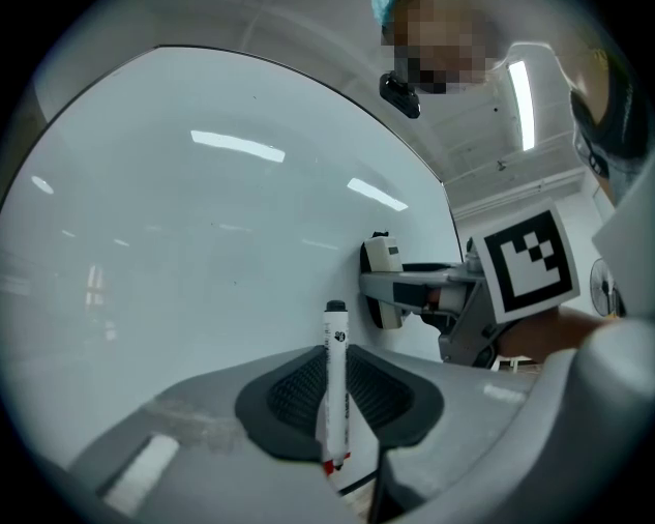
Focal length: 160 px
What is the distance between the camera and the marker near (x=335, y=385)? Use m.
0.092 meters
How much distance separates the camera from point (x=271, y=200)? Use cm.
15.7 centimeters
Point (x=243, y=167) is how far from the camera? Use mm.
146 millimeters
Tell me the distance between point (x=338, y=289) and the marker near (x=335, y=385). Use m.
0.102 meters
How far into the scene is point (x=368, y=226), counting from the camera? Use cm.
22.9 centimeters
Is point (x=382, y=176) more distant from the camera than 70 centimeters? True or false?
False
